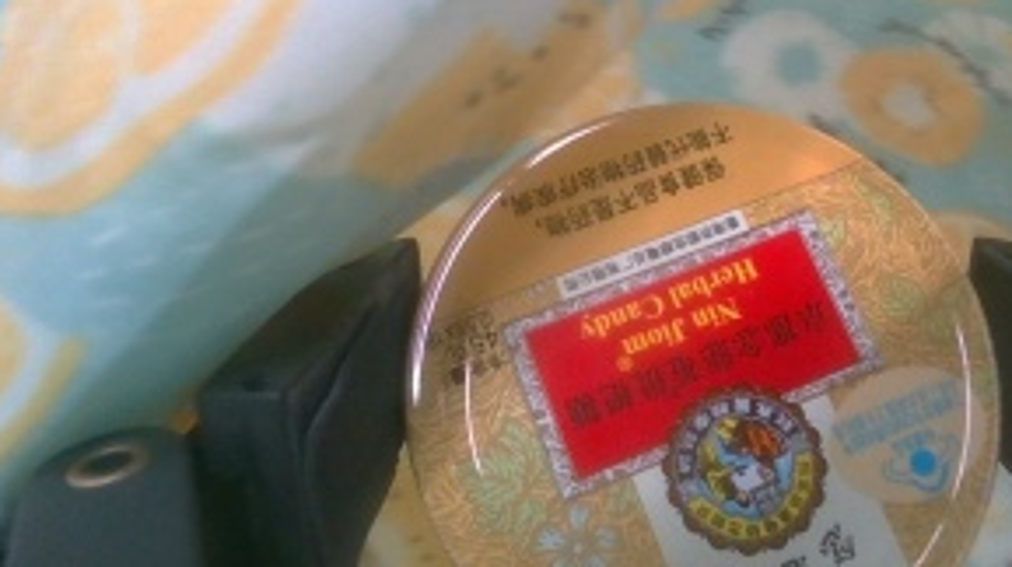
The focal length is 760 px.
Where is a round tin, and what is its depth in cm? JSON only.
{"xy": [705, 393], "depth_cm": 7.8}
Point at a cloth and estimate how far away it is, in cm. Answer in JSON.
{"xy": [267, 19], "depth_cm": 7.0}
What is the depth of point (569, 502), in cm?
7.4
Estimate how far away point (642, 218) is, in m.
0.083
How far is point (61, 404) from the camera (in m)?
0.061
